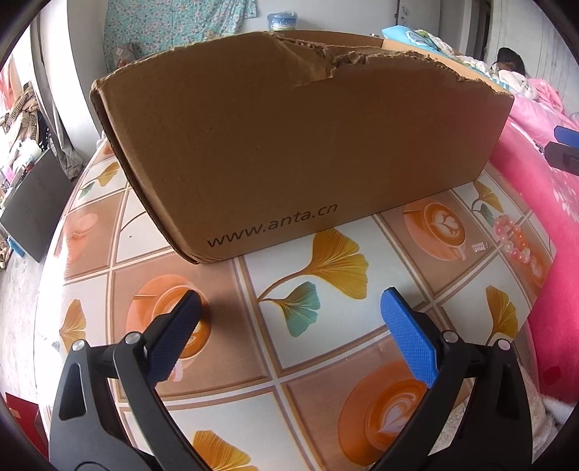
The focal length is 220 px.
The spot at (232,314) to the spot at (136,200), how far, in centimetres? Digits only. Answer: 14.4
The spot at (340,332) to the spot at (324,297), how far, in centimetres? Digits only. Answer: 2.2
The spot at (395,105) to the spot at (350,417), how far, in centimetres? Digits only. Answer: 14.7
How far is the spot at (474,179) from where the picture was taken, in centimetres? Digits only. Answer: 18.6
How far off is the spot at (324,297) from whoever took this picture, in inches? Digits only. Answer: 4.7
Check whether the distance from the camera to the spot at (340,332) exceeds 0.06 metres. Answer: Yes
